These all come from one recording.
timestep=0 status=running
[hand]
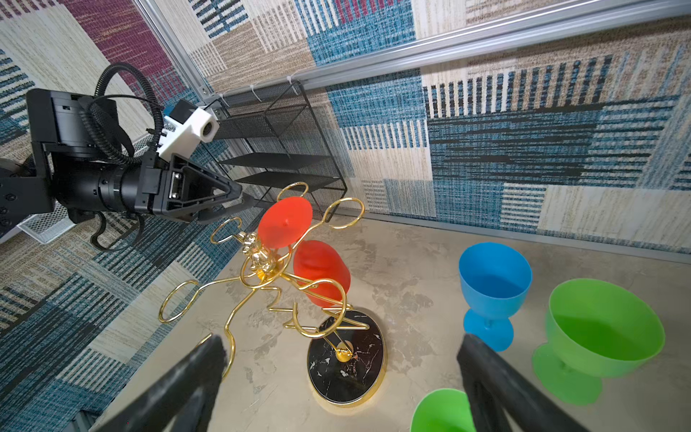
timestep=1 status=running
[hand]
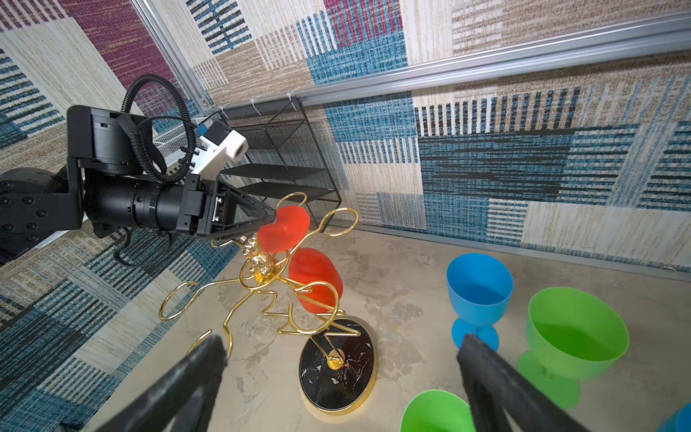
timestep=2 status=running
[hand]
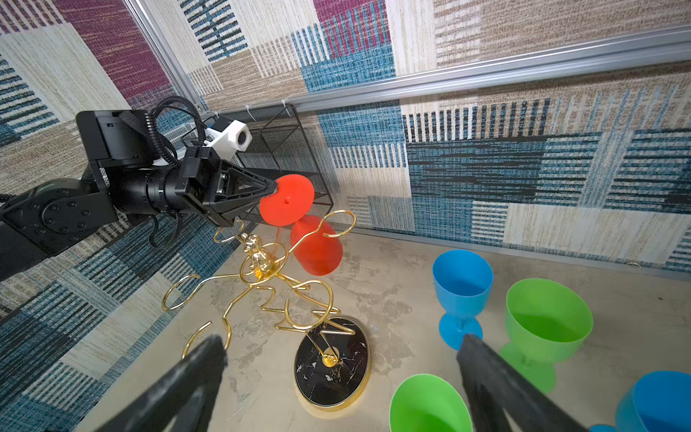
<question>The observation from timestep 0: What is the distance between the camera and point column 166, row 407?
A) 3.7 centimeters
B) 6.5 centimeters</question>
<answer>B</answer>
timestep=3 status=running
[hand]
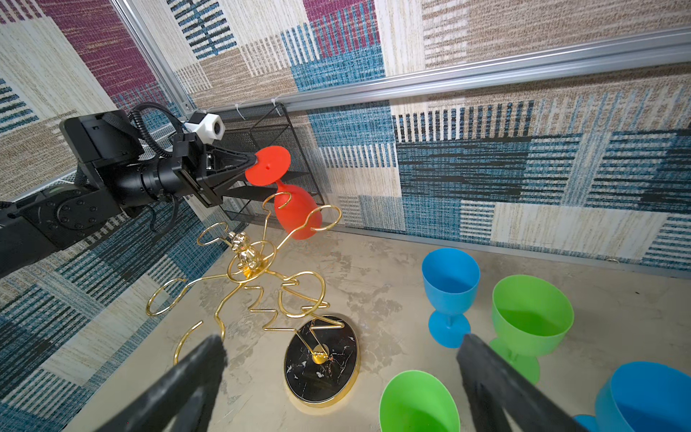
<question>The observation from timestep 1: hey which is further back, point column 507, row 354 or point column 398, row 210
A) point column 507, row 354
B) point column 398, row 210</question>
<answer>B</answer>
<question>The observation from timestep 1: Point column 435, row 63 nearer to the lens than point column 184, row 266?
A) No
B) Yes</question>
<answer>B</answer>
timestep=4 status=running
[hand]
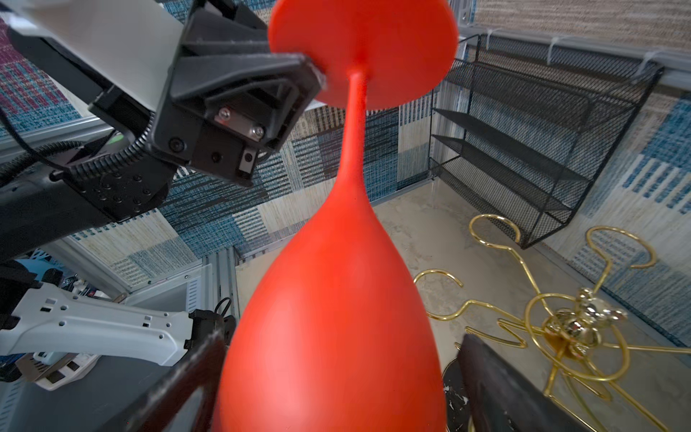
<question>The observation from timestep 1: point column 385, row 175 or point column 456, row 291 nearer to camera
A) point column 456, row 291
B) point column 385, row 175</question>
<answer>A</answer>
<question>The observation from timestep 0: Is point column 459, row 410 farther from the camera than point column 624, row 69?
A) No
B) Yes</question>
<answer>A</answer>
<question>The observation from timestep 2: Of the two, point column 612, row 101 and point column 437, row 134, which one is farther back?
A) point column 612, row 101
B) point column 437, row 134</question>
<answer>B</answer>
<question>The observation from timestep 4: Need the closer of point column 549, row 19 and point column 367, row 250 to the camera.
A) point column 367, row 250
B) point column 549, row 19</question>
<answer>A</answer>
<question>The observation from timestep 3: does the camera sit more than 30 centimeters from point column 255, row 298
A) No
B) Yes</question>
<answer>B</answer>
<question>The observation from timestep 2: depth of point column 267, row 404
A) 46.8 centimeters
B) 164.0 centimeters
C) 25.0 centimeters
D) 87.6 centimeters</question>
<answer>A</answer>
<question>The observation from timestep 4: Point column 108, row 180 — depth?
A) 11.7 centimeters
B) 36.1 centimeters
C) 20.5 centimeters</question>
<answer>C</answer>
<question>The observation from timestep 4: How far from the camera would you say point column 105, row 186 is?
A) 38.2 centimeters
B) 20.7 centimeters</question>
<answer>B</answer>
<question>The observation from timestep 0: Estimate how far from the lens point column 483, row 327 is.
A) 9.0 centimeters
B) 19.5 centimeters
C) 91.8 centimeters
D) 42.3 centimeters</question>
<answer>D</answer>
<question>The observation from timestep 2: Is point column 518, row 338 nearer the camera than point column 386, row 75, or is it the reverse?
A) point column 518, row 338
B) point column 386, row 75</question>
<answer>A</answer>
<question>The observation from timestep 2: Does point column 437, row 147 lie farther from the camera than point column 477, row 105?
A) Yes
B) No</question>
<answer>A</answer>
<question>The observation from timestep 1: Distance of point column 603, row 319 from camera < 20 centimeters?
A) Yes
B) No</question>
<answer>B</answer>
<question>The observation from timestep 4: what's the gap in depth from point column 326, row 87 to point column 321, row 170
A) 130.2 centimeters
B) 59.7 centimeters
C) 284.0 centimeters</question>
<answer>B</answer>
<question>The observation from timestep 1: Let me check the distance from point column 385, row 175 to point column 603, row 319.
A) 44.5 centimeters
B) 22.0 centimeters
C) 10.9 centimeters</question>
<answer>A</answer>
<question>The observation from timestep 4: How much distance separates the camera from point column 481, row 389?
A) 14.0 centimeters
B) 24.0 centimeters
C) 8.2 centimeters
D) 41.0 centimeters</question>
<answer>C</answer>
